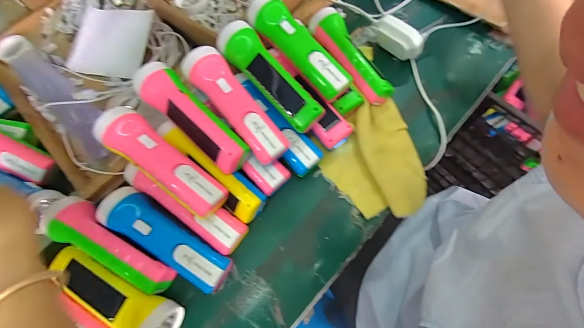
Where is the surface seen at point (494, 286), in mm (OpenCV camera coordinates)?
(145, 87, 186)

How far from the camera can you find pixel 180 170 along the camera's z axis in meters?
0.29

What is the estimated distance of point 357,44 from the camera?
427 mm

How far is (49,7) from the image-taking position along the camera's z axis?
47.3cm

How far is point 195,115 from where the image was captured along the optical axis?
11.91 inches

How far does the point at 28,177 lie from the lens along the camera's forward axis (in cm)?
35.1

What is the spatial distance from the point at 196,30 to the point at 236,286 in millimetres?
349

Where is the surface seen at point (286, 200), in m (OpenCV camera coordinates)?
(-0.008, 0.049, 0.347)

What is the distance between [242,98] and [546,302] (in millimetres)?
306

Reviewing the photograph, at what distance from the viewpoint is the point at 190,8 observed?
435mm

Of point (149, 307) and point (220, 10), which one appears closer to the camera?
point (149, 307)

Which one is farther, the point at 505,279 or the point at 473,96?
the point at 473,96

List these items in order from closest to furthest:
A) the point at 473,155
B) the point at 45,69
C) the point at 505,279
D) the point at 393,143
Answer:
the point at 505,279, the point at 393,143, the point at 45,69, the point at 473,155

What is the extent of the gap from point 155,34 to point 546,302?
0.56 metres

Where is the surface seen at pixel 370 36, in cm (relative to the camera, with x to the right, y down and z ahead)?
(12.9, -20.9, 42.9)

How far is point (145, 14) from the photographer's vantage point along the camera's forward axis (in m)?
0.43

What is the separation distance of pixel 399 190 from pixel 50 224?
1.365 ft

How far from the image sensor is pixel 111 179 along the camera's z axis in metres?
0.35

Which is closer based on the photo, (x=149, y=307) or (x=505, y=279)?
(x=505, y=279)

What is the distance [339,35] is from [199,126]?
0.25 meters

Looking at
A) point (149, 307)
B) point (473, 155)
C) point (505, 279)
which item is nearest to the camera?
point (505, 279)

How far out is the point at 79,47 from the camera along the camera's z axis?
438 millimetres

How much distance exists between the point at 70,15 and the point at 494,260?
0.71m
